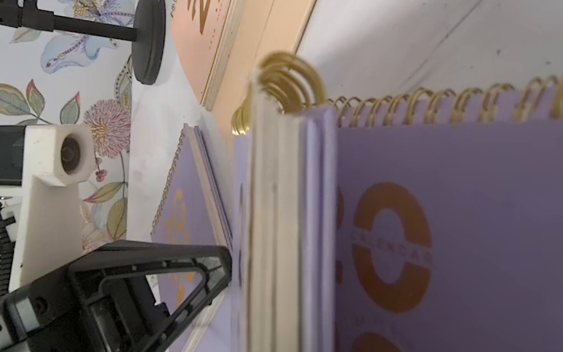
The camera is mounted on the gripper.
The spot at pixel (184, 255) and the spot at pixel (49, 95): how much farther off is the second one?
A) 681 mm B) 196 mm C) 297 mm D) 450 mm
D) 450 mm
The spot at pixel (30, 213): more than 100 mm from the lens or not?
A) Yes B) No
A) Yes
Is the camera closer to the spot at pixel (89, 65) than to the spot at pixel (17, 178)?
A) Yes B) No
B) No
Which has the lower depth value, the spot at pixel (58, 11) or the spot at pixel (259, 200)?
A) the spot at pixel (58, 11) B) the spot at pixel (259, 200)
B) the spot at pixel (259, 200)
How far is the spot at pixel (89, 65) located from the spot at pixel (49, 95)?
A) 342 mm B) 208 mm C) 77 mm D) 126 mm
C) 77 mm
